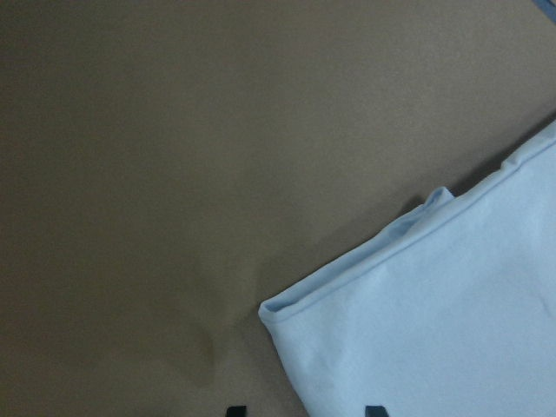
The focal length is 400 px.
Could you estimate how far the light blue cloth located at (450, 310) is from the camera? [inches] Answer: About 8.4 inches
